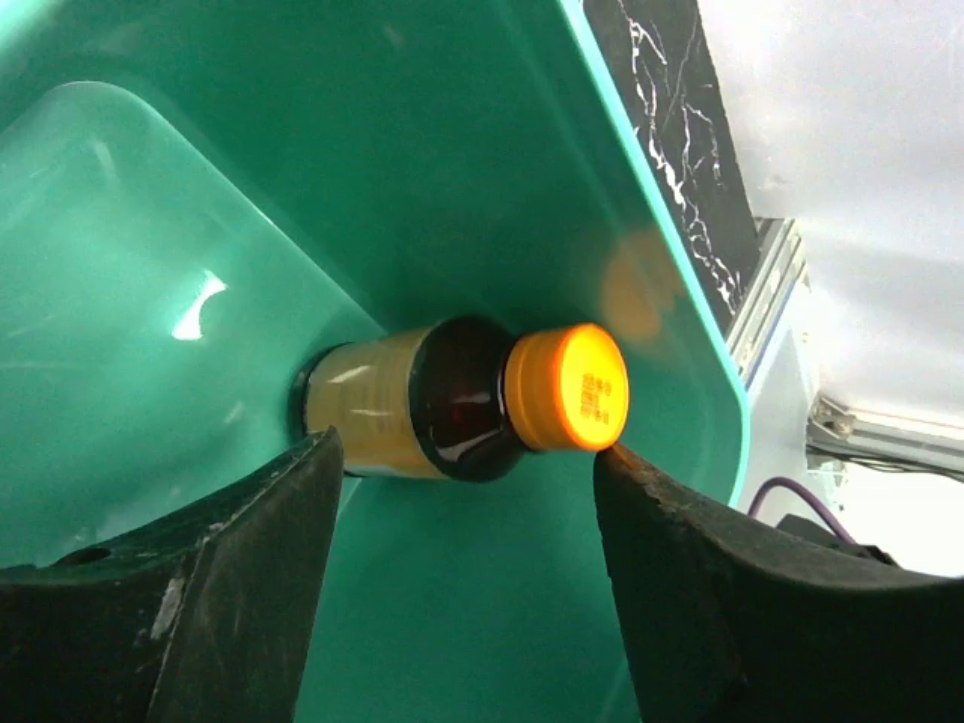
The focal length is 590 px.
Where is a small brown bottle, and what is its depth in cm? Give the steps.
Location: (454, 398)
Endpoints: (445, 320), (483, 480)
Apparent size = sqrt((483 - 445)^2 + (480 - 320)^2) = 164 px
Physical size: about 4.2 cm
Distance from the camera = focal length * physical size / apparent size = 590 * 4.2 / 164 = 15.1 cm
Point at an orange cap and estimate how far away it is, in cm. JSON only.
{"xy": [567, 384], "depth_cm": 12.8}
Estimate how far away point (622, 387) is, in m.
0.142
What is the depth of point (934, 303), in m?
0.486
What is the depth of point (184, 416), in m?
0.169
